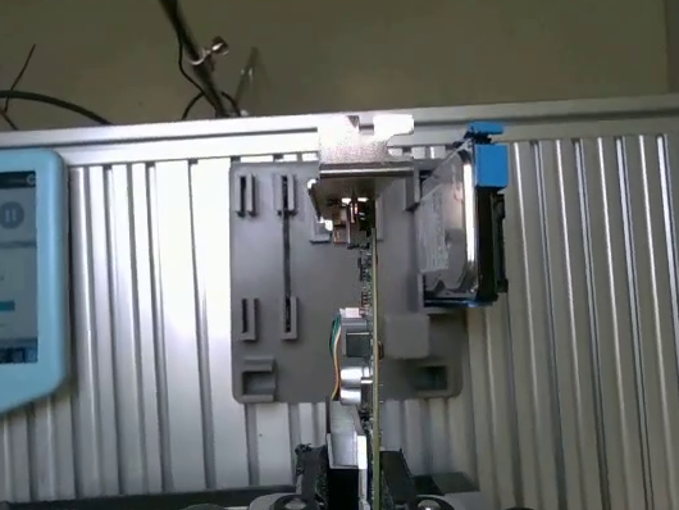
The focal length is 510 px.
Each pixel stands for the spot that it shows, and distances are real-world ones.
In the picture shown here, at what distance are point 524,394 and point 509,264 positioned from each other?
0.395 feet

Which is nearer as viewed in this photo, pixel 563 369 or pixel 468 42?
pixel 563 369

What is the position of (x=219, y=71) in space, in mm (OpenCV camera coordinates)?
(-319, -488, 1340)

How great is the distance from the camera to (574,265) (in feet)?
1.58

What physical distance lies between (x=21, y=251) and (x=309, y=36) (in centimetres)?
114.1

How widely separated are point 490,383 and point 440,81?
1096 mm

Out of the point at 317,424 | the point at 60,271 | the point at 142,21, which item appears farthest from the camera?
the point at 142,21

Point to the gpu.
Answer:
(368, 332)

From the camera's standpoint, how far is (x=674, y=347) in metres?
0.48

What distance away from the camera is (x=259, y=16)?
4.497 ft

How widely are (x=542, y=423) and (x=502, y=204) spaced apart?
9.93 inches

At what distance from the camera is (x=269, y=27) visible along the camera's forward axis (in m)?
1.37

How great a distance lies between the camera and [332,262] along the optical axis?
459 millimetres

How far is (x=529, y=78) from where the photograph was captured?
1408 mm

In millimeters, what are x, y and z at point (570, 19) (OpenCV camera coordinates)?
(636, -648, 1444)

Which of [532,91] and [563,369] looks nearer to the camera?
[563,369]

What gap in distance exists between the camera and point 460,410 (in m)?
0.46

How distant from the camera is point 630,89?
1425 millimetres
